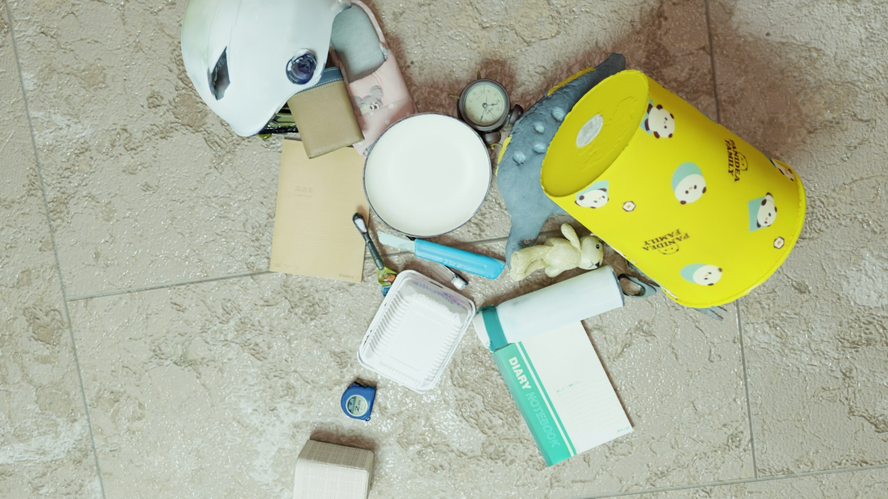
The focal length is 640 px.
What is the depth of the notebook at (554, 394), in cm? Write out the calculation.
Endpoints: (535, 336), (591, 448)
True size ≈ 19.8 cm
Size in pixels = √((591 - 535)² + (448 - 336)²) = 125 px
Distance = focal length · true size / size in pixels = 640 · 19.8 / 125 = 101.4 cm
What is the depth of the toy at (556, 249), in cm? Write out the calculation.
Endpoints: (510, 261), (602, 243)
True size ≈ 14.0 cm
Size in pixels = √((602 - 510)² + (261 - 243)²) = 94 px
Distance = focal length · true size / size in pixels = 640 · 14.0 / 94 = 95.3 cm
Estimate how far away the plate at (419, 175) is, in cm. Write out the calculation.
Endpoints: (362, 175), (491, 175)
True size ≈ 19.2 cm
Size in pixels = 491 - 362 = 129 px
Distance = focal length · true size / size in pixels = 640 · 19.2 / 129 = 95.3 cm
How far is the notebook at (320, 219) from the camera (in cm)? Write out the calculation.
Endpoints: (344, 147), (330, 279)
True size ≈ 20.9 cm
Size in pixels = √((344 - 330)² + (279 - 147)²) = 133 px
Distance = focal length · true size / size in pixels = 640 · 20.9 / 133 = 100.6 cm
